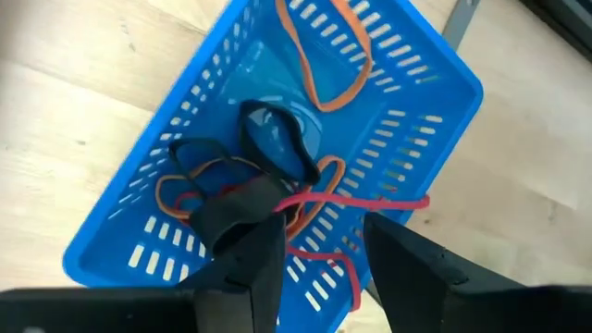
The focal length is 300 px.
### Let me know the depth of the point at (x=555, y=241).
27.6 centimetres.

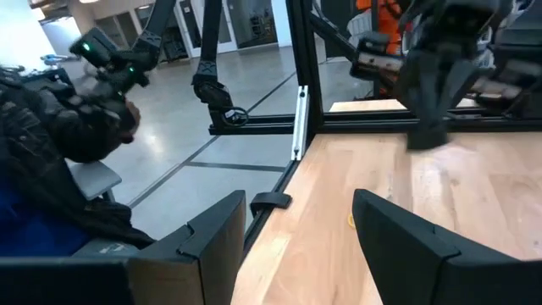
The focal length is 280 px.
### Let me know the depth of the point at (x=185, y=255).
5.8 centimetres.

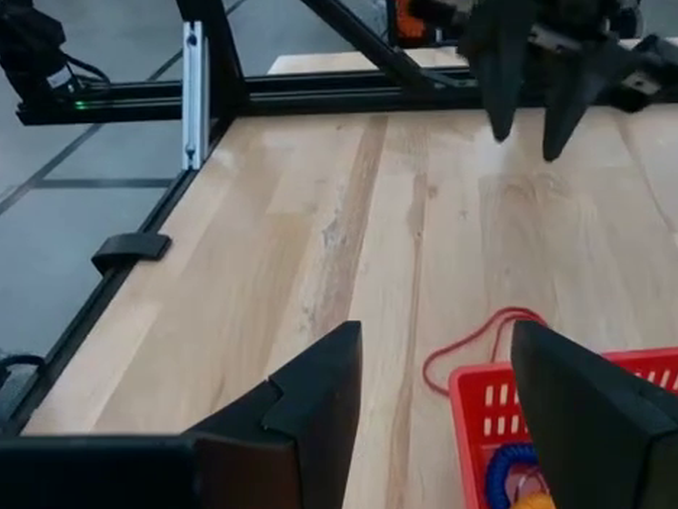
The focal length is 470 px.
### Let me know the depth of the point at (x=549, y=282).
31.5 centimetres.

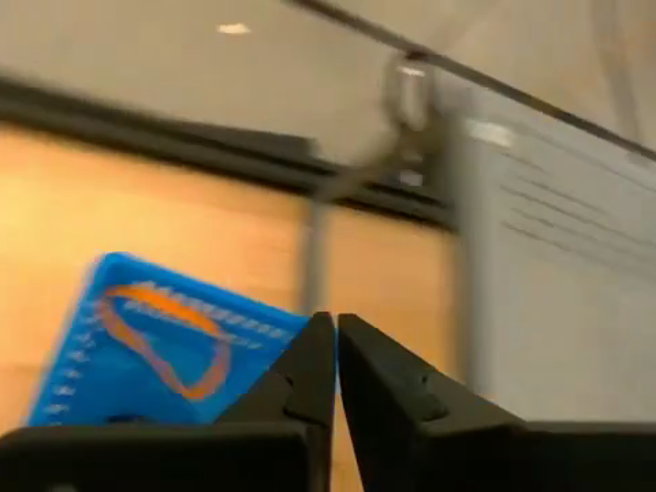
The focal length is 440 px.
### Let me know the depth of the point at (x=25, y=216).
20.3 centimetres.

